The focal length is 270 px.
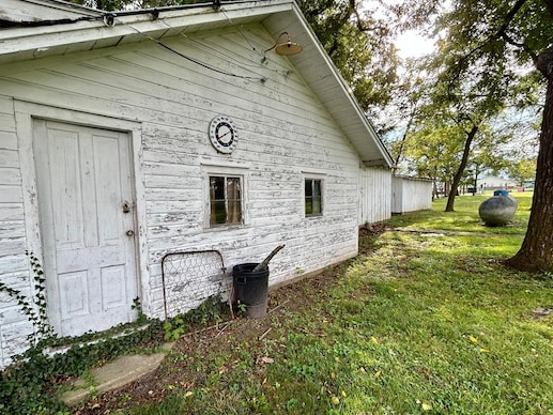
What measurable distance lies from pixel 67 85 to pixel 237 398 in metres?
3.35

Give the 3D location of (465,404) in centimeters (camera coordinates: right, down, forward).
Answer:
(147, 156, 216)

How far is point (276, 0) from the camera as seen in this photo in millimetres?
4100

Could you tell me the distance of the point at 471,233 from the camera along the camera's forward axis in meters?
9.96

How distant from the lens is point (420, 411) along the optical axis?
82.2 inches

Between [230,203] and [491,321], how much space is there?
150 inches

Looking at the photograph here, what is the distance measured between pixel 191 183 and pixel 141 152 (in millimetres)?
722

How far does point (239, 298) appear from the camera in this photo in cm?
369

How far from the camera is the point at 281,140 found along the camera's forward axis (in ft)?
16.0

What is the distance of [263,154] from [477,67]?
8.81 metres

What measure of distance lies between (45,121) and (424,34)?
387 inches

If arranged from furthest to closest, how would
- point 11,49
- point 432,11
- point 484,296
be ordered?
point 432,11 → point 484,296 → point 11,49

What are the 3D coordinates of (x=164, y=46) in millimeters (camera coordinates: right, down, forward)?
(-1395, -1954, 3253)

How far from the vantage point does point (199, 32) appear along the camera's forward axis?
143 inches

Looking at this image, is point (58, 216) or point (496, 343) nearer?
point (58, 216)

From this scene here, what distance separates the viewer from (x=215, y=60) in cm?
383

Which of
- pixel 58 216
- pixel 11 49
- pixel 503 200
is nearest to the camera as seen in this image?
pixel 11 49

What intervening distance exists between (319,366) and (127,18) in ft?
12.8

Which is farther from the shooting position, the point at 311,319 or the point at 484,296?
the point at 484,296

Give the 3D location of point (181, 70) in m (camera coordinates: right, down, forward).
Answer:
(-1.25, -1.76, 3.44)

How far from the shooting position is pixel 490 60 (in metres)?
8.97

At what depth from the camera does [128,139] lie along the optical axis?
2.96 meters
